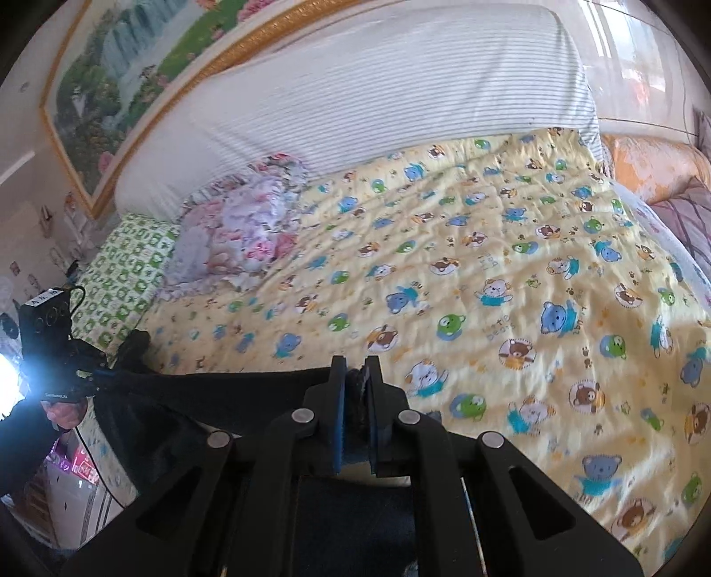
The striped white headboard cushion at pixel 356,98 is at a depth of 439 millimetres.
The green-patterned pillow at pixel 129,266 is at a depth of 594 millimetres.
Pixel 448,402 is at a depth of 182 millimetres.
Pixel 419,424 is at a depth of 75 millimetres.
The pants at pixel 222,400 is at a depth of 168 millimetres.
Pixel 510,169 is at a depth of 360 millimetres.
